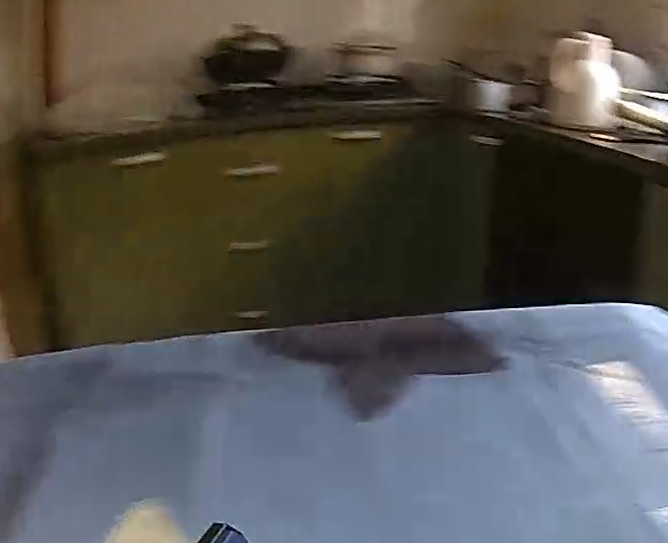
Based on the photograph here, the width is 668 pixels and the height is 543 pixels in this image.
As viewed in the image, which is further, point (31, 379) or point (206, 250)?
point (206, 250)

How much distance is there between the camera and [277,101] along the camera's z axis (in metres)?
1.870

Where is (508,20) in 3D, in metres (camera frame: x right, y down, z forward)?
(0.628, -1.009, 2.248)

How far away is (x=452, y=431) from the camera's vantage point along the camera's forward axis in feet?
1.437

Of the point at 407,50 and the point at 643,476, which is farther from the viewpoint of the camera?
the point at 407,50

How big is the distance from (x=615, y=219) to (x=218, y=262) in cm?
112.3

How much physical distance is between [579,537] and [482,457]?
97mm

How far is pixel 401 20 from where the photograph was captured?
223.5cm

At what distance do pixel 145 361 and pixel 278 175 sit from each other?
1318 mm

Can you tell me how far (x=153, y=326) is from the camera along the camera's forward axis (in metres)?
1.843

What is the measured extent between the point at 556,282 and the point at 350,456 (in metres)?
1.158

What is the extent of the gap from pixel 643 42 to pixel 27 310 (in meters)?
1.934

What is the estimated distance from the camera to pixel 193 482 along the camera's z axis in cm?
40.6

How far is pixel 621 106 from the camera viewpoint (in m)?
1.054

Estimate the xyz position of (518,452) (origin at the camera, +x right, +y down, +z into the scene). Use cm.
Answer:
(12.7, 12.7, 40.7)

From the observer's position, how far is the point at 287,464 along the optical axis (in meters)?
0.419

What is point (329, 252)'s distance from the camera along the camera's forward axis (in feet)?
6.272

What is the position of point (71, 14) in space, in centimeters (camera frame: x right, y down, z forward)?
(-97.5, -90.9, 193.0)

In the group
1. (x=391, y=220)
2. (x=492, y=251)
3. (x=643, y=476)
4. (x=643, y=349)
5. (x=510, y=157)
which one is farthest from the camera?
(x=391, y=220)

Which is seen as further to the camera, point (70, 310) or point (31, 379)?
point (70, 310)

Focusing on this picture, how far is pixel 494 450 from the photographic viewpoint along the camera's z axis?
0.413 metres

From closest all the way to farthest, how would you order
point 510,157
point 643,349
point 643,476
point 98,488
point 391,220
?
point 643,476 < point 98,488 < point 643,349 < point 510,157 < point 391,220

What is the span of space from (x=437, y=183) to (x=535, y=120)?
0.457 m
